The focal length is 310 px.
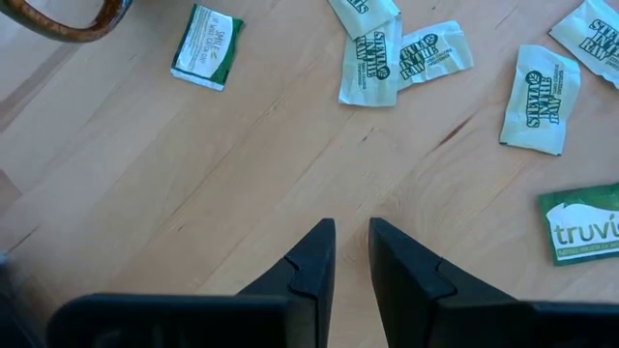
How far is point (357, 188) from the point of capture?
0.193 m

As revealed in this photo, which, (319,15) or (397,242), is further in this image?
(319,15)

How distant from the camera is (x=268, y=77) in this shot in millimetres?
208

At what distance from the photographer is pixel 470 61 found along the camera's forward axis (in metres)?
0.192

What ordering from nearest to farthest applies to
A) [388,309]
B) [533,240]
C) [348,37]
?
[388,309]
[533,240]
[348,37]

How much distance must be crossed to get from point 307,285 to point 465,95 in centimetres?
17.5

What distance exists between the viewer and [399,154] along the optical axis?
19.2 cm

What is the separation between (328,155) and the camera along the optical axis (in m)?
0.197

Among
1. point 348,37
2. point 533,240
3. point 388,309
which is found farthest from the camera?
point 348,37

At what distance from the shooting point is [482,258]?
0.180m

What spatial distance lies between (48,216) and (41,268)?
36mm

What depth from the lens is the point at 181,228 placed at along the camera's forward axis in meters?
0.205

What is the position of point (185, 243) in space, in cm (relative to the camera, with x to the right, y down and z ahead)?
(-8.3, 4.3, 20.3)

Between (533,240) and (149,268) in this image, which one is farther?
(149,268)

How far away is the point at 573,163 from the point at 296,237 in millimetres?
168

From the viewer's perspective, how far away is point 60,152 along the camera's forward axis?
222 mm

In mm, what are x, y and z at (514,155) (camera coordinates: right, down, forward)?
(119, -13, 184)

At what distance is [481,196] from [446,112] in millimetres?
55

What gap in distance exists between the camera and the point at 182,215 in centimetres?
20.6

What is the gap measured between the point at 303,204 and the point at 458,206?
0.093 meters

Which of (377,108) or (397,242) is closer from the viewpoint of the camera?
(397,242)

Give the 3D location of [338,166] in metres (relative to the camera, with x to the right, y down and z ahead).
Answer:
(0.017, -0.006, 0.196)
